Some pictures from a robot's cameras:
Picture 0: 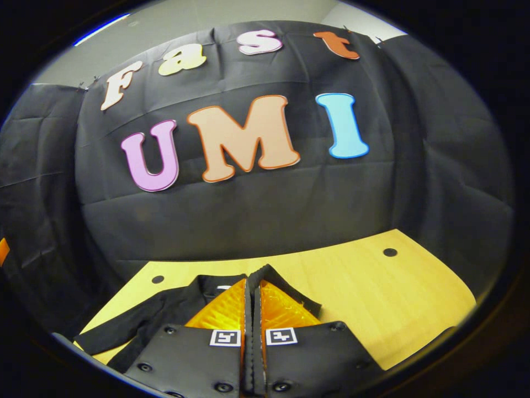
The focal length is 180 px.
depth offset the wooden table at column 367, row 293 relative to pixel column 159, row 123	-0.24 metres
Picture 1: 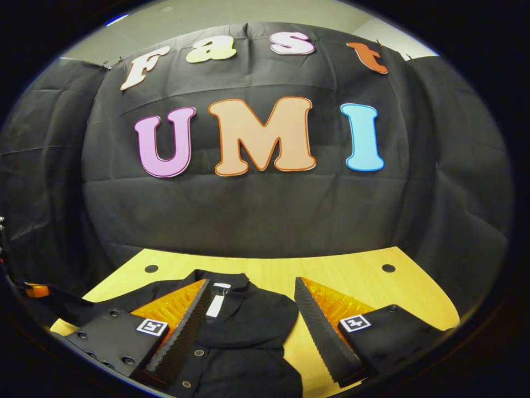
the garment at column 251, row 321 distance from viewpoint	0.33 metres
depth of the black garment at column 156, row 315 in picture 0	0.32 metres
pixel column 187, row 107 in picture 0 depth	0.59 metres
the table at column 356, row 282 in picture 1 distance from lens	0.46 metres
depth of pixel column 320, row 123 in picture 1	0.60 metres
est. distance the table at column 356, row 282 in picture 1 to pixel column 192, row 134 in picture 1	0.81 metres
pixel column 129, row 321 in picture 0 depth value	0.27 metres
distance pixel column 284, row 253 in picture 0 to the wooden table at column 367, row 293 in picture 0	0.43 metres
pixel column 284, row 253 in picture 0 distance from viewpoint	0.74 metres
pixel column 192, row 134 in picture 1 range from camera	0.61 metres
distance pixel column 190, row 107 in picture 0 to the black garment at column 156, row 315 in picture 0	0.81 metres
